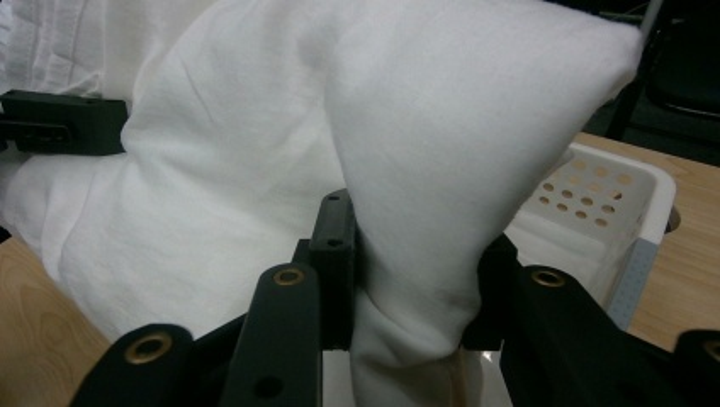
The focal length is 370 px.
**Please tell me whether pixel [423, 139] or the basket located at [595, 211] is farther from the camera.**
The basket located at [595, 211].

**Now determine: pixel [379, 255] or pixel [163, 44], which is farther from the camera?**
Pixel [163, 44].

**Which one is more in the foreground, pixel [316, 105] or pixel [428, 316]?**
Pixel [428, 316].

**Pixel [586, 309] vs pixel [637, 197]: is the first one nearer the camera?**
Yes.

